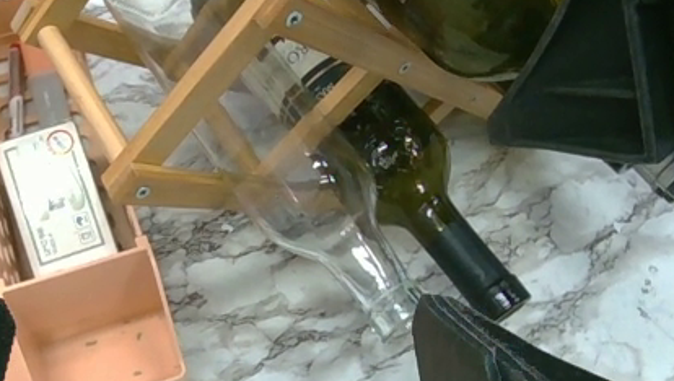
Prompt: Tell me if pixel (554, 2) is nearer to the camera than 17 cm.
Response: nope

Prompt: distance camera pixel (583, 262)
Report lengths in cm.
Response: roughly 51.3 cm

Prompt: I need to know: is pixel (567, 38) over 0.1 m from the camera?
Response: yep

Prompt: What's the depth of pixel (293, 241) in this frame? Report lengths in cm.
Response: roughly 33.2 cm

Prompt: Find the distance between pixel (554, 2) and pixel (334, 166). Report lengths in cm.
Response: roughly 11.2 cm

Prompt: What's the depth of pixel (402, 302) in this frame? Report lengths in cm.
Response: roughly 31.7 cm

